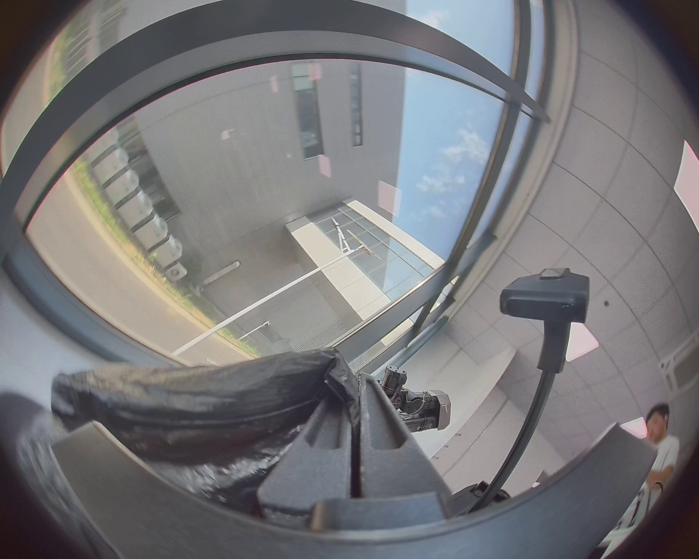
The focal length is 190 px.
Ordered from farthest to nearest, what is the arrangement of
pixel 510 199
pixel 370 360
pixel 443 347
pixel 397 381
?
pixel 443 347, pixel 370 360, pixel 510 199, pixel 397 381

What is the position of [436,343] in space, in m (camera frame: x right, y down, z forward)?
(1.812, 1.315, 3.589)

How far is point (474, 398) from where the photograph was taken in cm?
206.9

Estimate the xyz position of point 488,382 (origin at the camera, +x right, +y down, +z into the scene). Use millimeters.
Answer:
(1980, 1468, 2110)

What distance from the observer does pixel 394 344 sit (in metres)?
2.726

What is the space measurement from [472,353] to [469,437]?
64.18 inches

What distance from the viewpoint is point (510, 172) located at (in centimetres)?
135.6

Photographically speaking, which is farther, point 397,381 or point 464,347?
point 464,347

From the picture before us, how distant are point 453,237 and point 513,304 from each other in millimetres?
1489

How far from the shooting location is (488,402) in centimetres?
277.0

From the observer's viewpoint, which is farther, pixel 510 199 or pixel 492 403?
pixel 492 403

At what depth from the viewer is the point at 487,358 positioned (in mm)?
2927

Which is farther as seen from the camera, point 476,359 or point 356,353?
point 476,359

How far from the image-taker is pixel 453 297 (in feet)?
10.183

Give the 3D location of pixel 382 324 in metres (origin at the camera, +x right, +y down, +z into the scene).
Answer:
(0.251, 0.332, 1.376)

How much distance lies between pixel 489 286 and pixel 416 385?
2154mm

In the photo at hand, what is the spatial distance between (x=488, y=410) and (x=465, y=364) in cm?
106.3

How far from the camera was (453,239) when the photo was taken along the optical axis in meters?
1.467

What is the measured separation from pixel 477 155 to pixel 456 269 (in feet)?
3.471

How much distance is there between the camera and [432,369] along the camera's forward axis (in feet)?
10.788

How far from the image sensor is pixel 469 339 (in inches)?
124.24

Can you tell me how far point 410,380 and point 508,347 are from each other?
181.4 cm

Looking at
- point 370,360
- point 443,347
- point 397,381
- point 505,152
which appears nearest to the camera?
point 397,381
